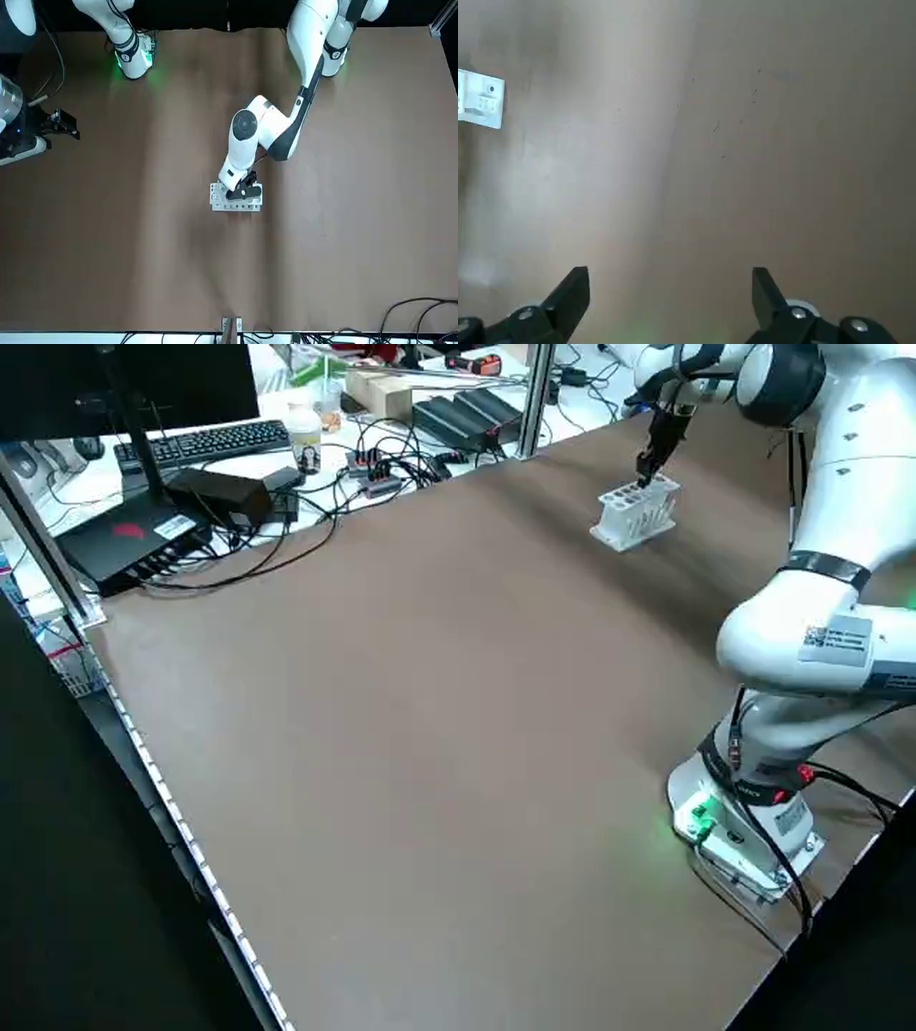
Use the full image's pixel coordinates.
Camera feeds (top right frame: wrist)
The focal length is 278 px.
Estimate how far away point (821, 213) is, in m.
0.554
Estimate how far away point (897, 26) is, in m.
0.478
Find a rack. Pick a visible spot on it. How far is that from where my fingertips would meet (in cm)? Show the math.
Where the fingertips would meet: pixel (672, 270), depth: about 15.6 cm
Rack: pixel (479, 100), depth: about 54.2 cm
Ahead = object depth - fingertip depth = 54.2 - 15.6 = 38.6 cm
Right of the fingertips: about -40.2 cm
Down from the fingertips: about -19.8 cm
Total distance = sqrt(ahead^2 + right^2 + down^2) = sqrt(38.6^2 + (-40.2)^2 + (-19.8)^2) = 59.1 cm
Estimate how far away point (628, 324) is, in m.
0.644
